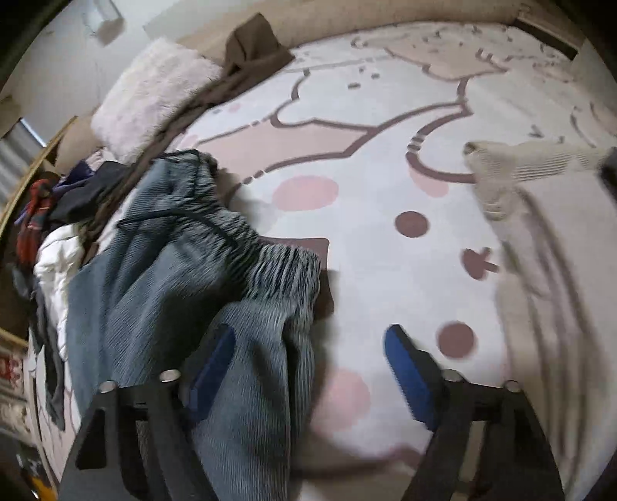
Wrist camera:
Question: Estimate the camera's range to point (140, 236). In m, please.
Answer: 0.152

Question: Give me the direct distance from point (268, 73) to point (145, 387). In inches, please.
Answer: 21.6

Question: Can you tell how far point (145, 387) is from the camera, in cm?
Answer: 6.0

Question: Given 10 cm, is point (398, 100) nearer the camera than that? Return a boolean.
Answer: false

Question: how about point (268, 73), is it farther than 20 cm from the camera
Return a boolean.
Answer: true

